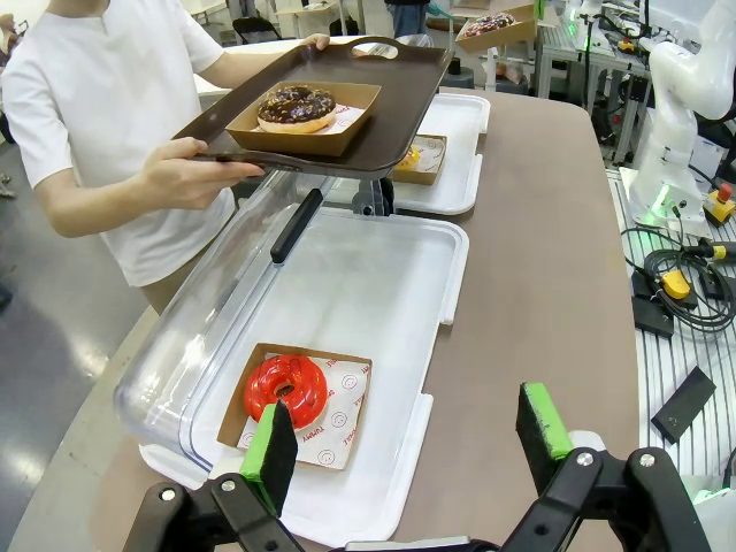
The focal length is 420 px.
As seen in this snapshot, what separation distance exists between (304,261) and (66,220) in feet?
1.116

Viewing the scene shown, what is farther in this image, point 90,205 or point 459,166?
point 459,166

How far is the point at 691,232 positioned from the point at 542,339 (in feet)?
2.113

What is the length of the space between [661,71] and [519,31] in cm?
41.2

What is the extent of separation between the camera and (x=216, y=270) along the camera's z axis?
0.364 meters

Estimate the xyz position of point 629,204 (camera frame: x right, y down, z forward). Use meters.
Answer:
(0.640, -0.190, 0.867)

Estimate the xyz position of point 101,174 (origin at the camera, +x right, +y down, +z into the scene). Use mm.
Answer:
(-398, -162, 525)

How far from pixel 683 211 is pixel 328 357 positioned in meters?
0.897

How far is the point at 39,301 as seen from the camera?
5.902 feet

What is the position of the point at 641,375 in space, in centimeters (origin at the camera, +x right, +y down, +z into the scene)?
(46.1, 15.7, 58.5)

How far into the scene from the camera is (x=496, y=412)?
432 millimetres

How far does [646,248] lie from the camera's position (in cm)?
77.1

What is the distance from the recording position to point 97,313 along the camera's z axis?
1719 millimetres

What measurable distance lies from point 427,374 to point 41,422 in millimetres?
1771

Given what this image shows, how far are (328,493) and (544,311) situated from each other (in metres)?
0.351

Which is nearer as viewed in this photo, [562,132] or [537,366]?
[537,366]

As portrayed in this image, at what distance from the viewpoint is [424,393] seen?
0.458 meters

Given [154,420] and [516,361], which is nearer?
[154,420]

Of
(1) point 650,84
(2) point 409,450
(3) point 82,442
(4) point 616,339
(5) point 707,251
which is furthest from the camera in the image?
(1) point 650,84

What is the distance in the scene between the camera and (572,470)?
0.270 feet

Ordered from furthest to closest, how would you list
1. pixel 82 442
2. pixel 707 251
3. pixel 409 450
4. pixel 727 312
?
pixel 82 442 → pixel 707 251 → pixel 727 312 → pixel 409 450

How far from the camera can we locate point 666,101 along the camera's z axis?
2.264 feet

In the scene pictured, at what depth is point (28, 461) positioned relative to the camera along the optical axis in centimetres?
120.3
